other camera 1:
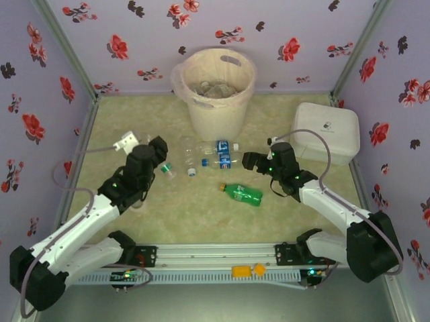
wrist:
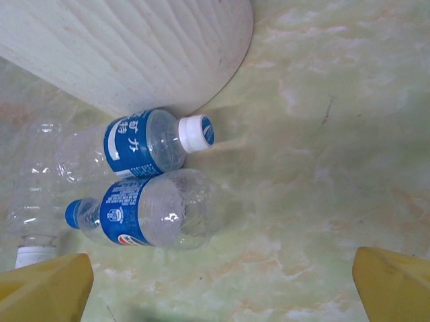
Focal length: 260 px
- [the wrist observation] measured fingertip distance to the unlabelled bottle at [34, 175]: 270 mm
